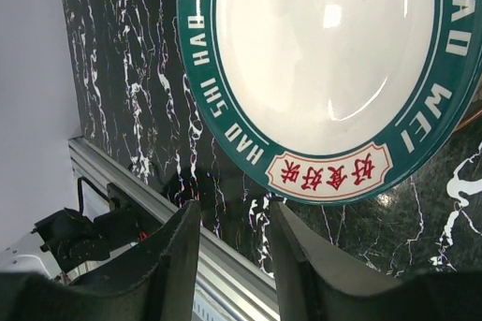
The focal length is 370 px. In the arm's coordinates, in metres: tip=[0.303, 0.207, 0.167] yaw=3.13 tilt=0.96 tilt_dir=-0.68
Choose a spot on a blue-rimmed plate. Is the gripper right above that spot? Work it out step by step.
Blue-rimmed plate: pixel (335, 47)
Where the gripper would land: (343, 162)
Gap right in the picture ≈ -0.023 m
Gap up in the picture ≈ 0.059 m
Picture right, in the arm's axes = (cos(yaw), sin(yaw)) = (cos(3.13), sin(3.13)) = (-1.000, 0.012)
Picture up, in the arm's axes = (-sin(yaw), cos(yaw)) = (-0.012, -1.000)
Move = gap right × picture right + gap up × picture up = -0.023 × (-1.000, 0.012) + 0.059 × (-0.012, -1.000) = (0.022, -0.059) m
New position = tip + move = (0.303, 0.207) + (0.022, -0.059) = (0.325, 0.148) m
Distance to move = √(0.022² + (-0.059)²) = 0.063 m
Lined up (within 0.02 m)? 0.063 ≥ 0.02, so no
